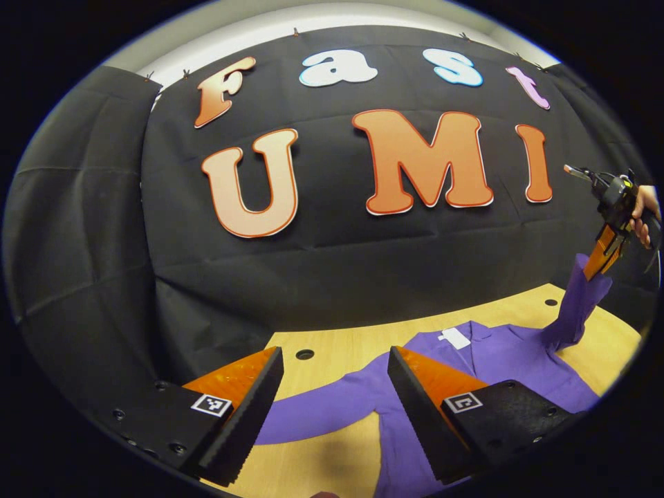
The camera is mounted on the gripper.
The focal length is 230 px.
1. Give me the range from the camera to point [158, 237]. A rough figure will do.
About 63 cm.
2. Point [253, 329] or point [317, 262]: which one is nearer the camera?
Point [317, 262].
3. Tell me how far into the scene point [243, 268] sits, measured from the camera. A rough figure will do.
About 65 cm.
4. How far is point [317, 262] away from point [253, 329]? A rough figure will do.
About 41 cm.
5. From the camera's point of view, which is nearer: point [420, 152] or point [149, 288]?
Point [420, 152].
